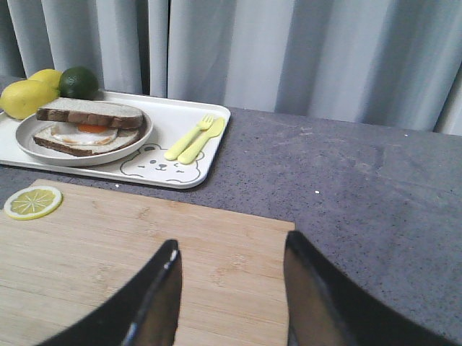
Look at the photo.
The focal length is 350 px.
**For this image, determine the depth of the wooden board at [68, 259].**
About 34.8 cm.

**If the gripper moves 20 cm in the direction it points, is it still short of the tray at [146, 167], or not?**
Yes.

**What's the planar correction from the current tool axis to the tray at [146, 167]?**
12.3 cm to the left; 11.2 cm down.

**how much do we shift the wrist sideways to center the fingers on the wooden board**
16.1 cm to the left.

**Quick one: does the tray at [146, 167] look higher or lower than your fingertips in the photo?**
Higher.

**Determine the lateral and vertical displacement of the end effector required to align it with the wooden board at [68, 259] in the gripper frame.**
16.1 cm to the left; 13.7 cm down.

